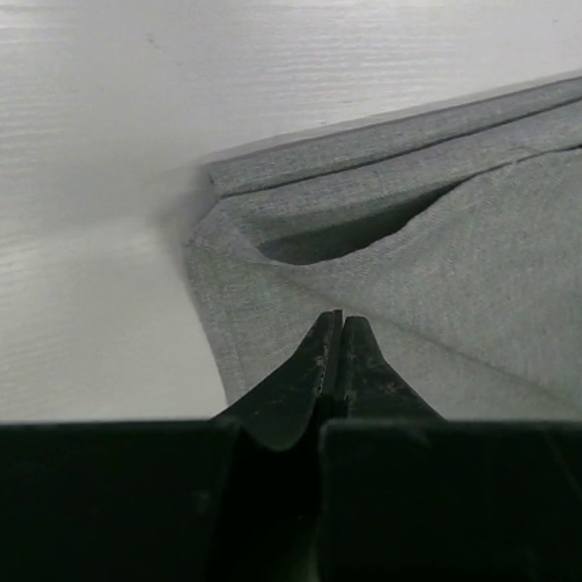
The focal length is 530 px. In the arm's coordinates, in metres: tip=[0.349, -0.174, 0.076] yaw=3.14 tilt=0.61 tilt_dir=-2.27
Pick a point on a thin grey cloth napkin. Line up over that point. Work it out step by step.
Thin grey cloth napkin: pixel (498, 230)
Spot straight below the gripper: (288, 251)
Gap right in the image ≈ 0.100 m
Gap up in the image ≈ -0.012 m, ignoring height (the point only appears above the landing spot because of the viewpoint)
Image right, in the arm's axes = (cos(yaw), sin(yaw)) = (cos(3.14), sin(3.14)) = (-1.000, 0.002)
Image up, in the arm's axes = (-sin(yaw), cos(yaw)) = (-0.002, -1.000)
Move = gap right × image right + gap up × image up = 0.100 × (-1.000, 0.002) + (-0.012) × (-0.002, -1.000) = (-0.100, 0.012) m
New position = tip + move = (0.349, -0.174) + (-0.100, 0.012) = (0.249, -0.162) m
Length of the move = √((-0.100)² + 0.012²) = 0.101 m
Already lined up (within 0.02 m)? 0.101 ≥ 0.02, so no
